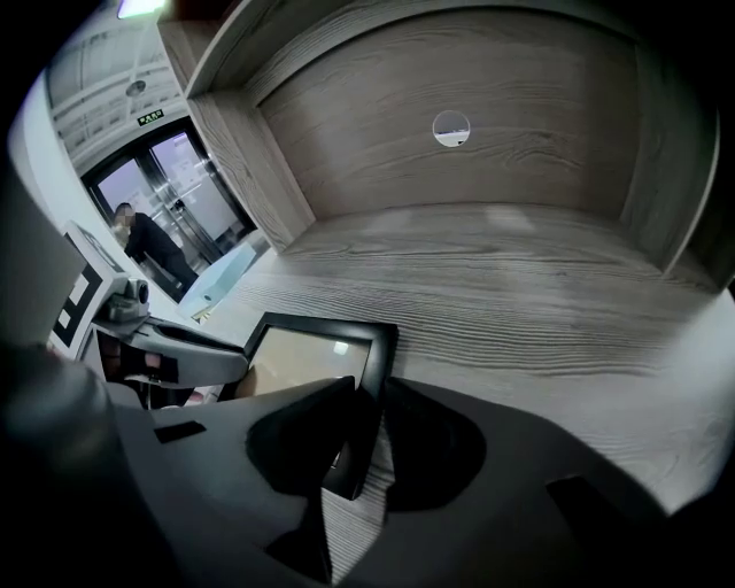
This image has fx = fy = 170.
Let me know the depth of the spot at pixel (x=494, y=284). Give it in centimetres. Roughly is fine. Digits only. 14
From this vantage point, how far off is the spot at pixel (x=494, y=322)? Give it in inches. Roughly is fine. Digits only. 5
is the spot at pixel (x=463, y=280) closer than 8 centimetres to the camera No
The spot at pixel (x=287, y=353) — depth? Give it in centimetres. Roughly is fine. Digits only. 14
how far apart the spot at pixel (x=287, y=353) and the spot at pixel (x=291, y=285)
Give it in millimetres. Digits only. 121
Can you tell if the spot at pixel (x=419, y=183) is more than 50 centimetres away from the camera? No
